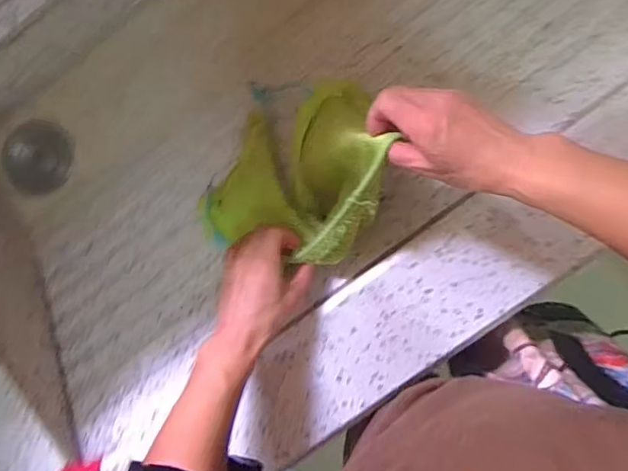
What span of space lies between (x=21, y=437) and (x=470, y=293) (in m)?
0.490

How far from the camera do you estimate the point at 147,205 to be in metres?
0.688

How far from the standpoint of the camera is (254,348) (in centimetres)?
48.5

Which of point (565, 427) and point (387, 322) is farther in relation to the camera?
point (387, 322)

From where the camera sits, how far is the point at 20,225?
2.439 ft

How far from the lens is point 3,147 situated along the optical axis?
0.712 m

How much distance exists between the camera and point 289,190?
0.598 metres

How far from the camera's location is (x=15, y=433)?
1.897 ft

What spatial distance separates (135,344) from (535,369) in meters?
0.430

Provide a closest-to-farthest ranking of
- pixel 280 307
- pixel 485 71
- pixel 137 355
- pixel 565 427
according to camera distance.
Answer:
1. pixel 565 427
2. pixel 280 307
3. pixel 485 71
4. pixel 137 355

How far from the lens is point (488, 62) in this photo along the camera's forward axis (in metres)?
0.576

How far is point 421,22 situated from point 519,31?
0.117 m

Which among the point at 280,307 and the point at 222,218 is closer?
the point at 280,307

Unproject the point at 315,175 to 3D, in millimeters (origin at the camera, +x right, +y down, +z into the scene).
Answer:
(2, -65, 559)

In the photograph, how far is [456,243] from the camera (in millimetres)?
533

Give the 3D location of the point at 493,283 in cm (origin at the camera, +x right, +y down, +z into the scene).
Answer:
(17.5, 4.5, 53.4)

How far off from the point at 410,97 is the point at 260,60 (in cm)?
36.0

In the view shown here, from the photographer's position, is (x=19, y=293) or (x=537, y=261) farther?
(x=19, y=293)

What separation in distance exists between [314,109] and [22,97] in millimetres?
414

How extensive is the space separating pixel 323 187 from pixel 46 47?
395 millimetres

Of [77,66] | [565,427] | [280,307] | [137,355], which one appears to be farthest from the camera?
[77,66]

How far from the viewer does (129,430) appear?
1.967ft

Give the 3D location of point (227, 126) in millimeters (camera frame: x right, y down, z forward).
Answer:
(-111, -140, 668)
